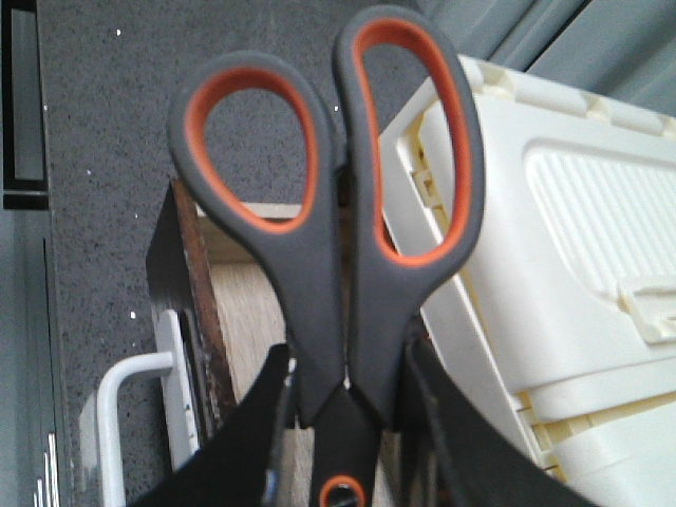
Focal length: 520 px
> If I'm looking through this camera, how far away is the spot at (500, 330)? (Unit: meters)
That's 0.205 meters.
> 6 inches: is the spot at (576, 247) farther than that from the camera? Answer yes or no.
Yes.
